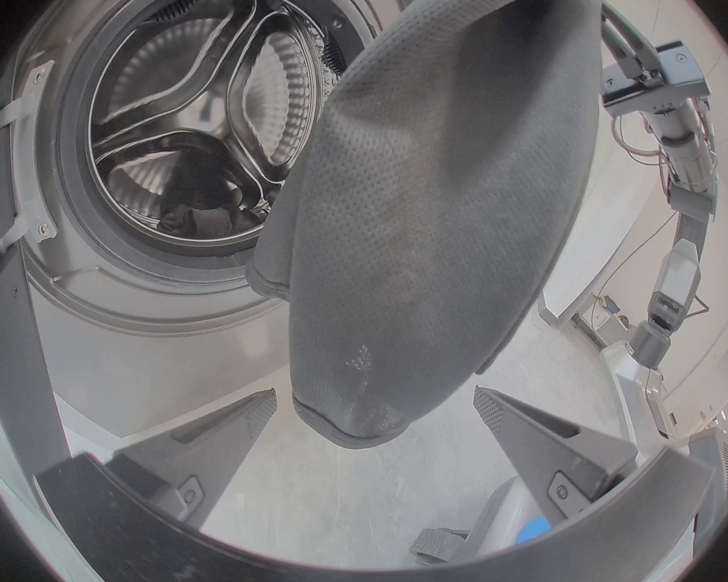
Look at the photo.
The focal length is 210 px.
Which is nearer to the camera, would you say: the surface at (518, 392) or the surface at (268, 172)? the surface at (268, 172)
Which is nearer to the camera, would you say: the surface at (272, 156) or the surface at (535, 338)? the surface at (272, 156)
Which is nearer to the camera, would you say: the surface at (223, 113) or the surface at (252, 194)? the surface at (223, 113)
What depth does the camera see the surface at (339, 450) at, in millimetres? 368mm
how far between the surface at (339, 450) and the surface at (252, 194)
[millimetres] 600mm
